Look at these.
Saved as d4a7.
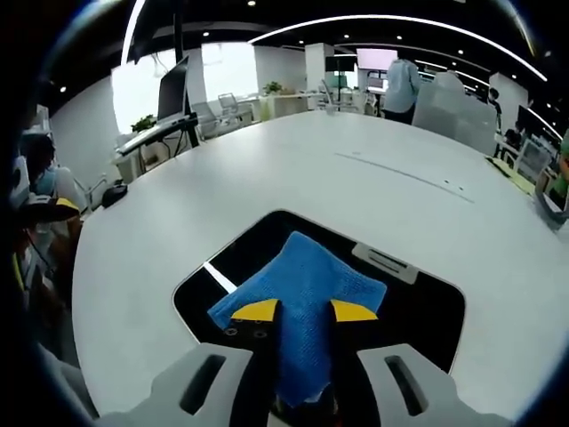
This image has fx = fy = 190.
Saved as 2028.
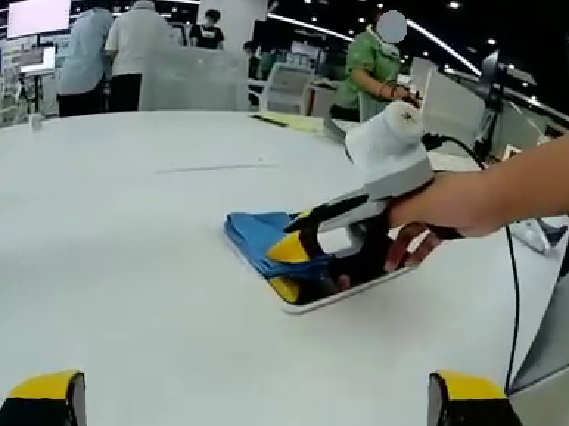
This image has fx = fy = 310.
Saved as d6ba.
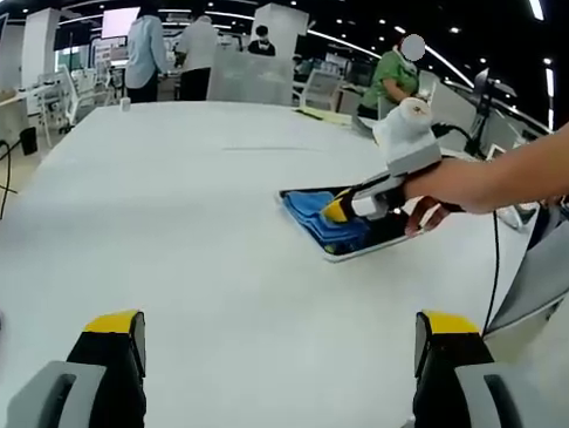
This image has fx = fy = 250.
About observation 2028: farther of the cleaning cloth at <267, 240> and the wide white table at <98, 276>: cleaning cloth
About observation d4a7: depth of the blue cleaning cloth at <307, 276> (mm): 127
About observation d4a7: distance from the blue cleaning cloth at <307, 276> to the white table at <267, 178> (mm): 215
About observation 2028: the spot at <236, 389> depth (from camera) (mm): 205
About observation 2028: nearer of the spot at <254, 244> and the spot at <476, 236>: spot at <476, 236>
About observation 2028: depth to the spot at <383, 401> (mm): 216
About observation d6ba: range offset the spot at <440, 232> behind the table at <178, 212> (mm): 91
